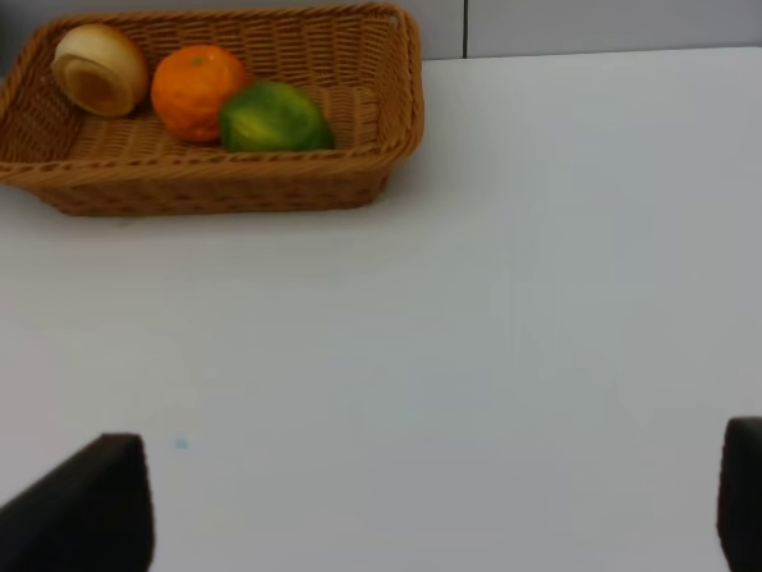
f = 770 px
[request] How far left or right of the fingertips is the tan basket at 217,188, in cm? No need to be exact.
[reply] 13 cm to the left
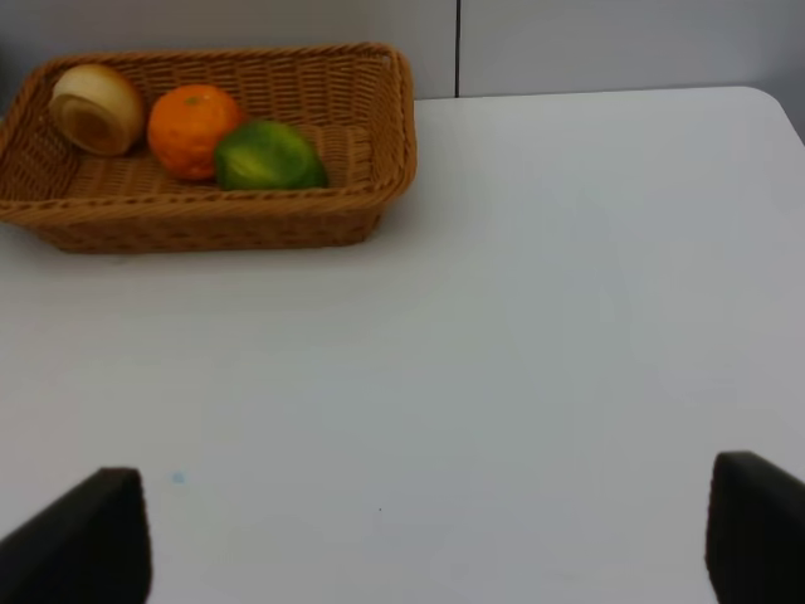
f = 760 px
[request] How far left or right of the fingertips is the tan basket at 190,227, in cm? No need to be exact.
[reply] 14 cm to the left
